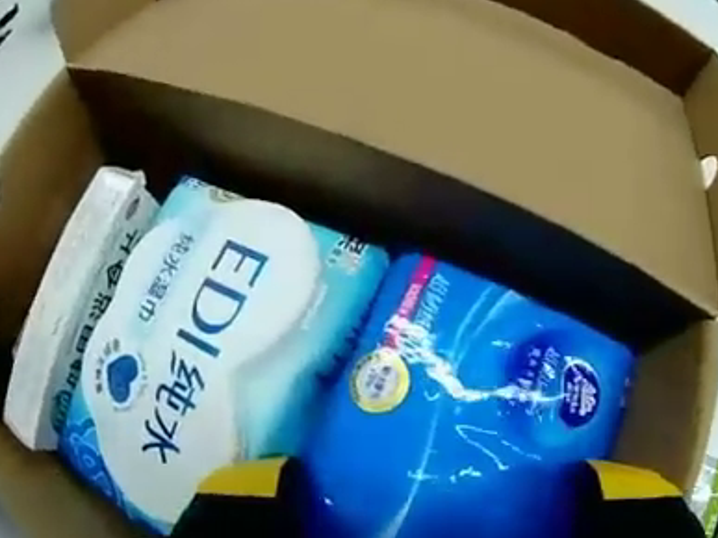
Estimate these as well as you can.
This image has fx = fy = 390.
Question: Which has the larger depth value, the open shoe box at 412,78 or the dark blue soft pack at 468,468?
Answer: Of the two, the open shoe box at 412,78 and the dark blue soft pack at 468,468, the farther is the open shoe box.

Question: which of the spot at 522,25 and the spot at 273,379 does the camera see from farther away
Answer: For the spot at 522,25 versus the spot at 273,379, the deeper object is the spot at 522,25.

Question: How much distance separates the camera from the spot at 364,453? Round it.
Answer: The spot at 364,453 sits 10 centimeters from the camera.

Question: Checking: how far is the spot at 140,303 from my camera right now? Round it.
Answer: The spot at 140,303 lies at roughly 12 centimeters from the camera.

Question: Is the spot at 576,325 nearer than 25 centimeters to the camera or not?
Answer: Yep

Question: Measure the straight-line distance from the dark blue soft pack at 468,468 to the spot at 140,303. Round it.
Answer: As the crow flies, the dark blue soft pack at 468,468 to the spot at 140,303 is 12 centimeters.

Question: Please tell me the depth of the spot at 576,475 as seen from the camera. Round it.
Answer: In this image, the depth of the spot at 576,475 is roughly 9 centimeters.

